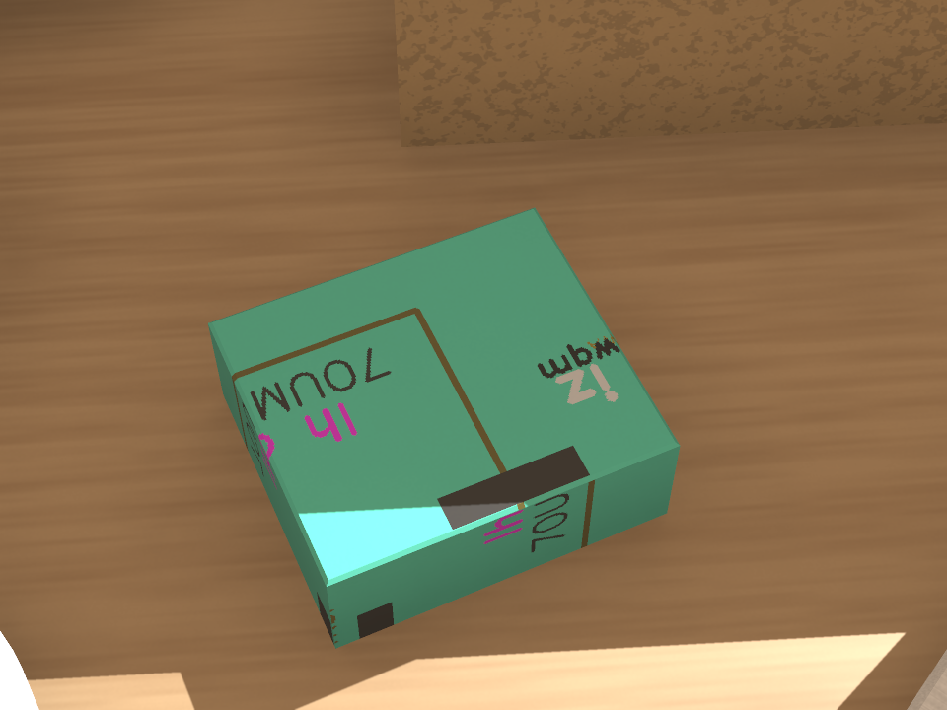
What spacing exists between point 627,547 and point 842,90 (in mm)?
134

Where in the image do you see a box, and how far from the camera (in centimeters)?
(442, 423), 35.1 centimeters

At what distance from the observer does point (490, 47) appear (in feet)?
1.329

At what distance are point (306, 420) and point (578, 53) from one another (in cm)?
11.9

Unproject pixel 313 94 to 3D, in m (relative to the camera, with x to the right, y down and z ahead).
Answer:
(-0.041, -0.067, 0.442)

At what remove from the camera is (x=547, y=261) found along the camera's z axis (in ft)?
1.228

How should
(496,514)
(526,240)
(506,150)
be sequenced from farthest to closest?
(506,150)
(526,240)
(496,514)

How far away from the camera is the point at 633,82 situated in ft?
1.371

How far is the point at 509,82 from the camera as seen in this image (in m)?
0.415

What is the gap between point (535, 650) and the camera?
0.355 meters

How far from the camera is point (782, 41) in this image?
409mm

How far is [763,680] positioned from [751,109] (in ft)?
0.492

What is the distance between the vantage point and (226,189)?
0.424 meters

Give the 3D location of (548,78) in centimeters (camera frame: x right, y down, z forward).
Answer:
(1.8, -6.7, 41.5)

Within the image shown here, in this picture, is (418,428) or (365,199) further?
(365,199)

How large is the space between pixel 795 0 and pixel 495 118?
0.078 meters

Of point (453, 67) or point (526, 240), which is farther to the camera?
point (453, 67)

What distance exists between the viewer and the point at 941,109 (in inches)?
17.05
